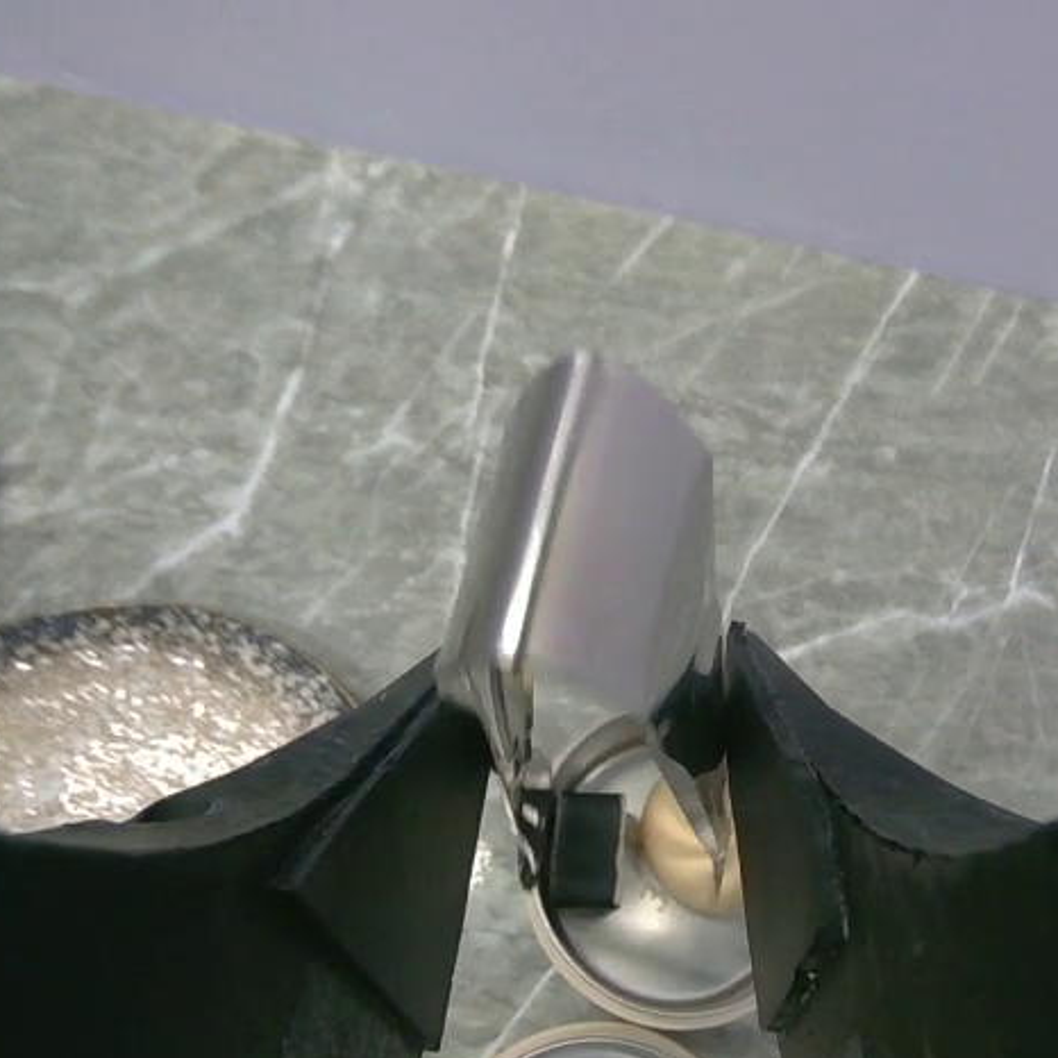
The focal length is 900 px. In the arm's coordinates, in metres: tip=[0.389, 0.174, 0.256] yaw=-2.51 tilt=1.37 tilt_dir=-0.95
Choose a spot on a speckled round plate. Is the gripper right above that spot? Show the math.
Speckled round plate: at (69, 716)
Where the gripper would land: (607, 650)
Gap right in the image ≈ -0.237 m
Gap up in the image ≈ 0.058 m (measured parallel to the ground, though from here the point appears below the landing spot)
Image right, in the arm's axes = (cos(yaw), sin(yaw)) = (cos(-2.51), sin(-2.51)) = (-0.807, -0.590)
Image up, in the arm's axes = (-sin(yaw), cos(yaw)) = (0.590, -0.807)
Move = gap right * image right + gap up * image up = -0.237 * (-0.807, -0.590) + 0.058 * (0.590, -0.807) = (0.225, 0.093) m
Goal = tip + move = (0.389, 0.174) + (0.225, 0.093) = (0.614, 0.267) m
Length of the move = sqrt(0.225^2 + 0.093^2) = 0.243 m
Lined up (within 0.02 m)? 0.243 >= 0.02, so no
